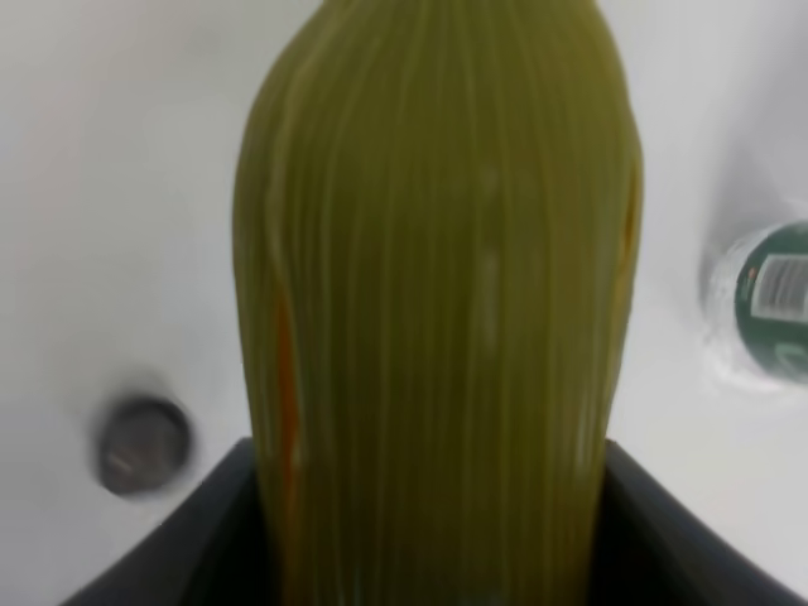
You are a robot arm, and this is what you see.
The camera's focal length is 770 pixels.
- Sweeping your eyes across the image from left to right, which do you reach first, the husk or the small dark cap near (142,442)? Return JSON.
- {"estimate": "the small dark cap"}
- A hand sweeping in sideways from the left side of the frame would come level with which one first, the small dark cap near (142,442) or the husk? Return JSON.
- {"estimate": "the small dark cap"}
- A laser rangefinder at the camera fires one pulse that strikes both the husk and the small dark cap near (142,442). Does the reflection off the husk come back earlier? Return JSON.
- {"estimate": "yes"}
